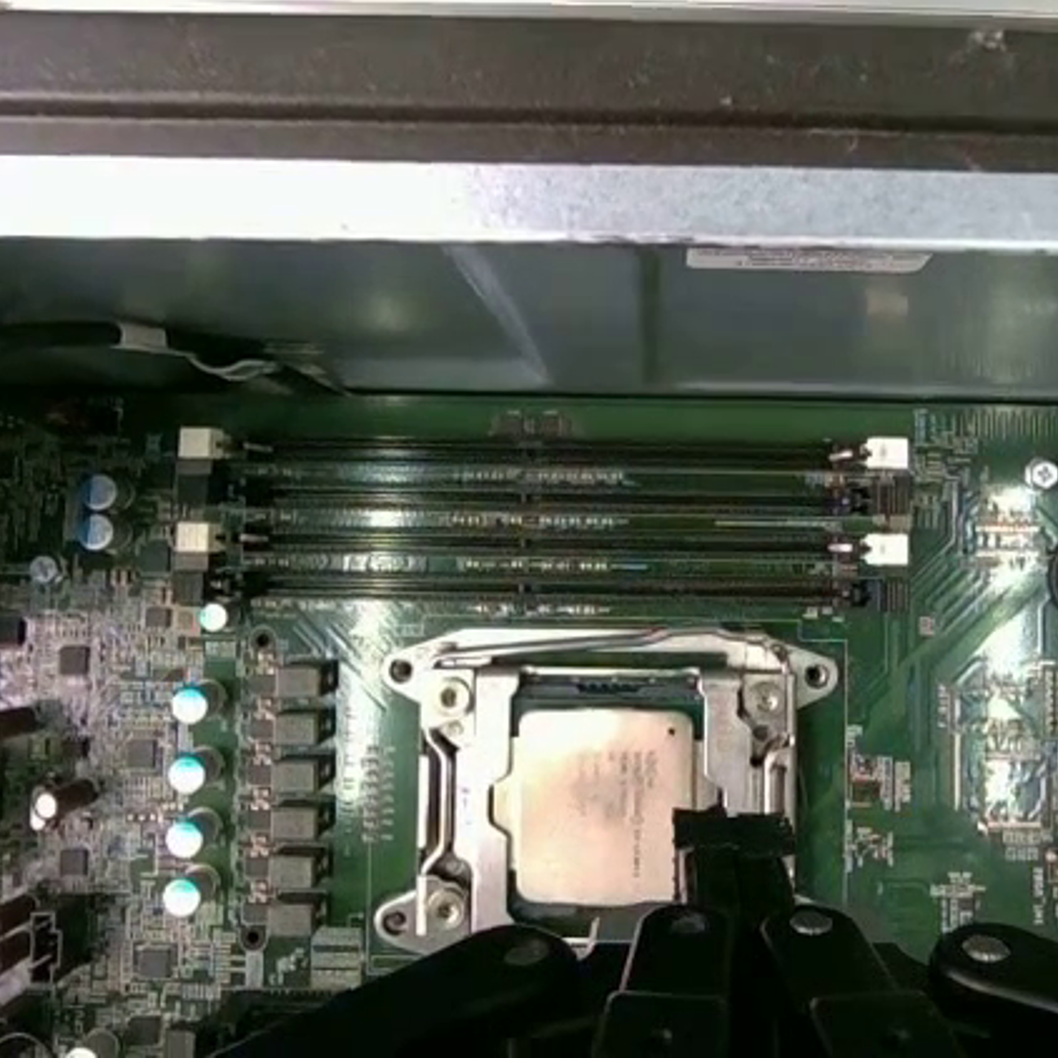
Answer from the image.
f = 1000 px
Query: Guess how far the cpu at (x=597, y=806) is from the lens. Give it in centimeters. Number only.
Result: 21.8
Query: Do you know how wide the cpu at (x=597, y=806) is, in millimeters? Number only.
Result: 41
